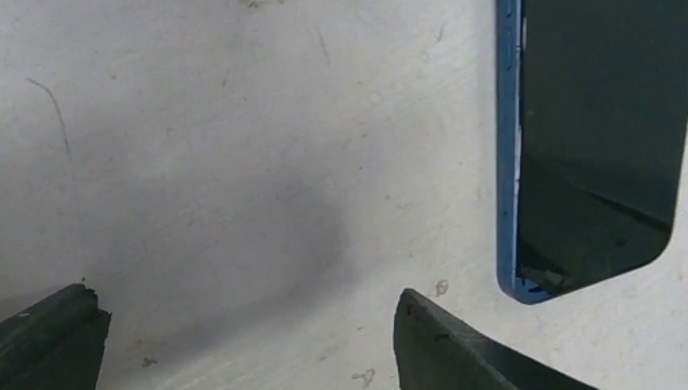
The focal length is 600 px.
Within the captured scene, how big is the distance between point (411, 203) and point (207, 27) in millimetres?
78

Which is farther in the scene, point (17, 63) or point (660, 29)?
point (660, 29)

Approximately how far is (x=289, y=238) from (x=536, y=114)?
0.081m

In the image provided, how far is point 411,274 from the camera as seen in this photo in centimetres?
18.9

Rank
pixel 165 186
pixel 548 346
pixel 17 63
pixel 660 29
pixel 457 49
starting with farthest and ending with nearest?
pixel 548 346
pixel 660 29
pixel 457 49
pixel 165 186
pixel 17 63

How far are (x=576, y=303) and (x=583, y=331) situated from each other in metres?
0.014

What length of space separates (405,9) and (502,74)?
0.037 metres

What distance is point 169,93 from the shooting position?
0.141 m

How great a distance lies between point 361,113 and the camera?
0.167 m

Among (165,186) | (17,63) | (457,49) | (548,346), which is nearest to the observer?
(17,63)

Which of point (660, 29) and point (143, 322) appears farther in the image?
point (660, 29)

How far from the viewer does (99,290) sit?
144 millimetres

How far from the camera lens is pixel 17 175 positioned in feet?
0.422

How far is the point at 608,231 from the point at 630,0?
0.073 meters

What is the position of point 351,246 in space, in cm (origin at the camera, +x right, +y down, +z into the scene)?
(0.2, 1.5, 17.6)

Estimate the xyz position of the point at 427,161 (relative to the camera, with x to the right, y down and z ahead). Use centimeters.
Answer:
(2.4, -0.9, 18.2)

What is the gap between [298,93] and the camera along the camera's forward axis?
0.157 meters

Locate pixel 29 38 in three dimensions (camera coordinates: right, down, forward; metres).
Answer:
(-0.068, -0.034, 0.124)

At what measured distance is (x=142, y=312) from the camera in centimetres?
15.1

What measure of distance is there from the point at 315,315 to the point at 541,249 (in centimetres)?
7.8

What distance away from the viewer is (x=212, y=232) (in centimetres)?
15.5

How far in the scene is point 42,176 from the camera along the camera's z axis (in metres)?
0.131

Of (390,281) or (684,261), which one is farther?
(684,261)
